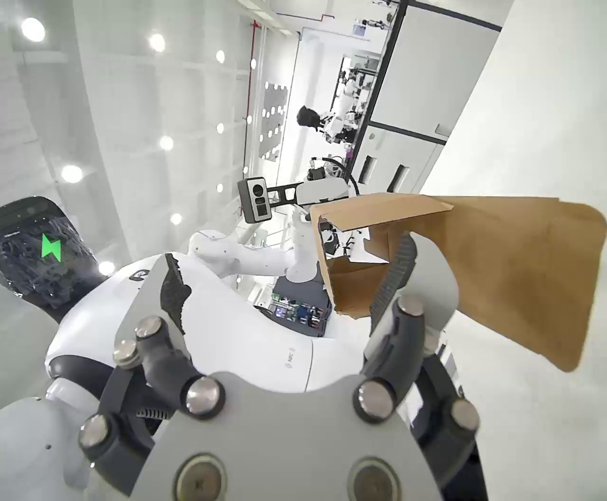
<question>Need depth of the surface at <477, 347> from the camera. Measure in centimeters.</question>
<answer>The depth is 30.1 centimeters.</answer>
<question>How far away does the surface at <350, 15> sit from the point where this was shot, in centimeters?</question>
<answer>Roughly 484.8 centimeters.</answer>
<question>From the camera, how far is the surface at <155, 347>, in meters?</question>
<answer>It's roughly 0.070 meters from the lens.</answer>
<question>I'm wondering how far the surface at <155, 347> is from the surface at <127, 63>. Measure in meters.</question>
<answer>It comes to 4.251 meters.</answer>
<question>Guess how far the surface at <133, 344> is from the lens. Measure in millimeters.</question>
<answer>It's 77 millimeters away.</answer>
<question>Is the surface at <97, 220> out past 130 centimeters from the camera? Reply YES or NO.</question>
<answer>YES.</answer>
